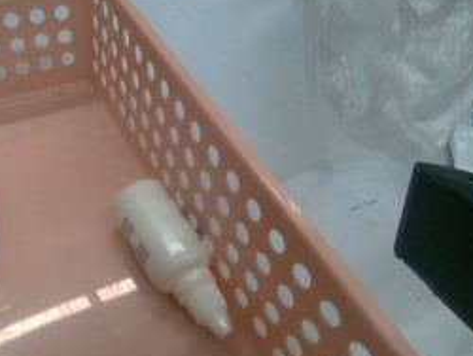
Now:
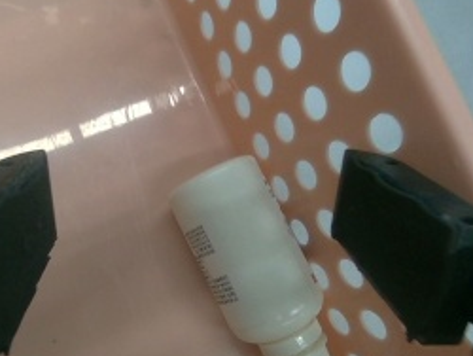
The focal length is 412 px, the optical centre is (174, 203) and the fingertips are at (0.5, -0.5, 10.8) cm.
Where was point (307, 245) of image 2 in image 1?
[198, 226]
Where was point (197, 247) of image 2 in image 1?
[126, 232]
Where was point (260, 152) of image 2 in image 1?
[166, 181]
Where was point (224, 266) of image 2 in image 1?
[141, 235]
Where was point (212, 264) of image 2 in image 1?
[135, 238]
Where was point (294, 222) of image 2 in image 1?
[190, 216]
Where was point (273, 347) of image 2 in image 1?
[178, 283]
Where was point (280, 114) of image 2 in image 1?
[166, 151]
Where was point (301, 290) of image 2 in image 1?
[188, 240]
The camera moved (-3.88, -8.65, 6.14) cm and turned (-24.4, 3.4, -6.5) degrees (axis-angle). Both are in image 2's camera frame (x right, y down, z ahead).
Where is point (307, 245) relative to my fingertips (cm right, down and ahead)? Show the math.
Match in image 1: (198, 226)
Lens distortion: small
Corrected for the turn = (198, 226) rotated by (24.4, -3.4, 6.5) degrees = (182, 45)
Shift in y = 45 - 245 = -200 px
Pixels from centre = 45 - 203 = -158 px
Depth = (focal length * move down - pixels from centre * move ahead) / shift = (412 * (-8.65) - (-158) * 6.14) / (-200) = (-3563.8 - (-970.12)) / (-200) = -2593.68 / (-200) = 13.0 cm
Right of the camera = (x - centre x) * depth / focal length = (307 - 174) * 13.0 / 412 = 4.2 cm
Down from the camera = (y - centre y) * depth / focal length = (245 - 203) * 13.0 / 412 = 1.3 cm
From the fingertips = (right, down, depth) - fingertips = (4.2, 1.3, 13.0) - (0.5, -0.5, 10.8) = (3.7, 1.8, 2.2) cm
Would closing now pinch that exact spot? no
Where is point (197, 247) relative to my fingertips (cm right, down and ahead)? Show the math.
Match in image 1: (126, 232)
Lens distortion: small
Corrected for the turn = (126, 232) rotated by (24.4, -3.4, 6.5) degrees = (104, 42)
Shift in y = 42 - 247 = -205 px
Pixels from centre = 42 - 203 = -161 px
Depth = (focal length * move down - pixels from centre * move ahead) / shift = (412 * (-8.65) - (-161) * 6.14) / (-205) = (-3563.8 - (-988.54)) / (-205) = -2575.26 / (-205) = 12.6 cm
Right of the camera = (x - centre x) * depth / focal length = (197 - 174) * 12.6 / 412 = 0.7 cm
Down from the camera = (y - centre y) * depth / focal length = (247 - 203) * 12.6 / 412 = 1.3 cm
From the fingertips = (right, down, depth) - fingertips = (0.7, 1.3, 12.6) - (0.5, -0.5, 10.8) = (0.2, 1.8, 1.8) cm
Would closing now pinch that exact spot? no
